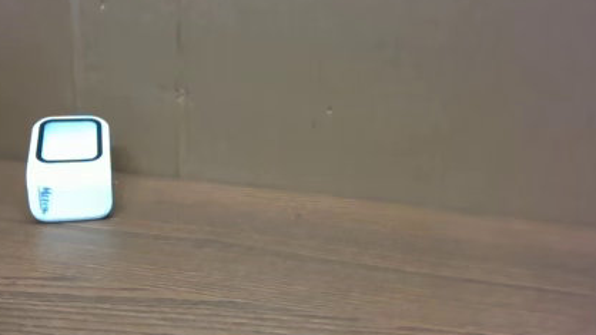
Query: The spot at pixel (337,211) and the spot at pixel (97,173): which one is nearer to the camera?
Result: The spot at pixel (97,173)
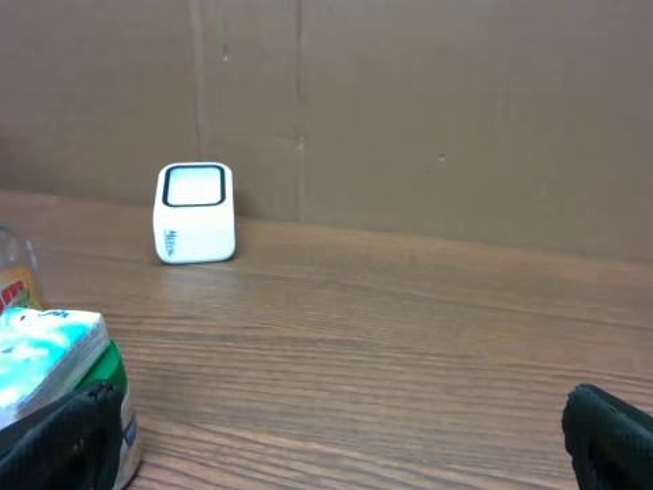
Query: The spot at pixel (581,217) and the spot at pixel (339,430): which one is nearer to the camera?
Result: The spot at pixel (339,430)
